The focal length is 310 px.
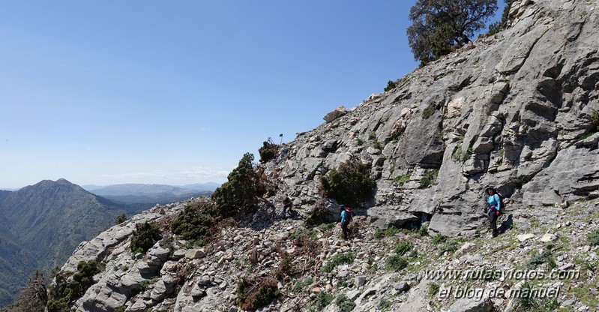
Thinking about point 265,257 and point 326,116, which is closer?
point 265,257

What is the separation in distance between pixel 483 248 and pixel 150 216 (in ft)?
90.1

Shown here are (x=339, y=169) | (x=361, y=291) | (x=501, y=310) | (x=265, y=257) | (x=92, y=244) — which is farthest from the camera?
(x=92, y=244)

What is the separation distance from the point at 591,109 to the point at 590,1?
6.64 m

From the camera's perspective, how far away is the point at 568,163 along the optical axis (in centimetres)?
1321

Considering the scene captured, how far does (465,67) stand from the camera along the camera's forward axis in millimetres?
21609

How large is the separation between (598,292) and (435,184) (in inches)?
400

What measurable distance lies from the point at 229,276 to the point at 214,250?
330cm

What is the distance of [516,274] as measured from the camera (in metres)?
9.24

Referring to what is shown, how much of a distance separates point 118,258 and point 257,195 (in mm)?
11261

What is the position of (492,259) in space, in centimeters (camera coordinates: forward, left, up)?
(1062, -654, -349)

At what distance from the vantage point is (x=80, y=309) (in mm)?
21188

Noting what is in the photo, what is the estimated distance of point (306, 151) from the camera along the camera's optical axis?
89.7ft

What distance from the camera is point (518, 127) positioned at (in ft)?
50.3

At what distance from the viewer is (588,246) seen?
9094mm

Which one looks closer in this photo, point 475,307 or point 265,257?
point 475,307

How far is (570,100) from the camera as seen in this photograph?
1449 centimetres

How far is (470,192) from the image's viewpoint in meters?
15.6

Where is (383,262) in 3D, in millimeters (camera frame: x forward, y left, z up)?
(14469, -3866, -4884)

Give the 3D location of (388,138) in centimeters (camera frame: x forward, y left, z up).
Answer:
(2208, -627, 124)

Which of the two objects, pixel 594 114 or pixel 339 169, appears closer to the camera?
pixel 594 114

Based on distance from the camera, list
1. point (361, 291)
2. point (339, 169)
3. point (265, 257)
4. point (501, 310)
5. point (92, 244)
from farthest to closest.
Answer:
point (92, 244)
point (339, 169)
point (265, 257)
point (361, 291)
point (501, 310)

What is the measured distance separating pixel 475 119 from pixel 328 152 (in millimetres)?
11214
